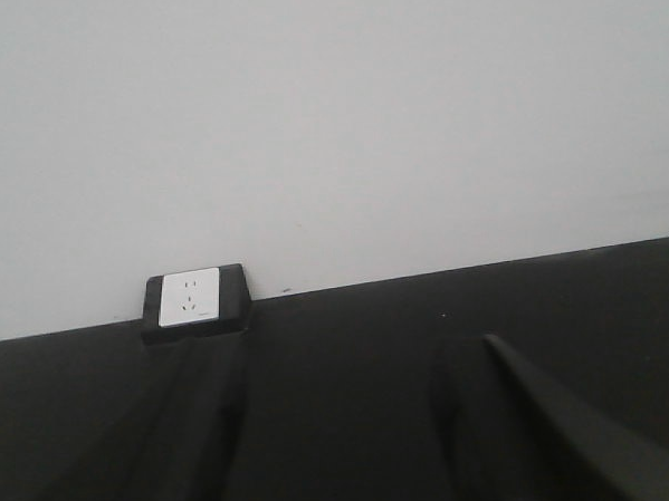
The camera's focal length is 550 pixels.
1. Which is at less depth: the spot at pixel (494,104) or the spot at pixel (315,451)?
spot at pixel (315,451)
2. Which is at less depth: the spot at pixel (204,482) or the spot at pixel (99,164)?
spot at pixel (204,482)
3. Which is at less depth: the spot at pixel (567,453) or the spot at pixel (144,203)?
spot at pixel (567,453)
4. Tell me the distance from the viewpoint to the spot at pixel (588,494). Report lengths in centimeters. Number only.
6.9
5. Measure the straight-line distance from the spot at pixel (204,482) to the spot at pixel (315,451). Report lengths in centimeters. Number only.
49.4
